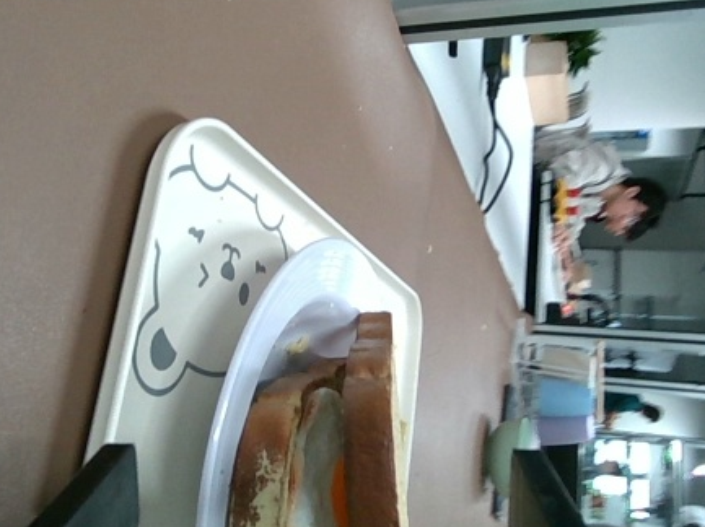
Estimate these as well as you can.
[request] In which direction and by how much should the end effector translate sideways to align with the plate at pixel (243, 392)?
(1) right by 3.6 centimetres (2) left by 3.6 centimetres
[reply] (2) left by 3.6 centimetres
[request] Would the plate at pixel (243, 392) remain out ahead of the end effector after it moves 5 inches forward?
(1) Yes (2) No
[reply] (2) No
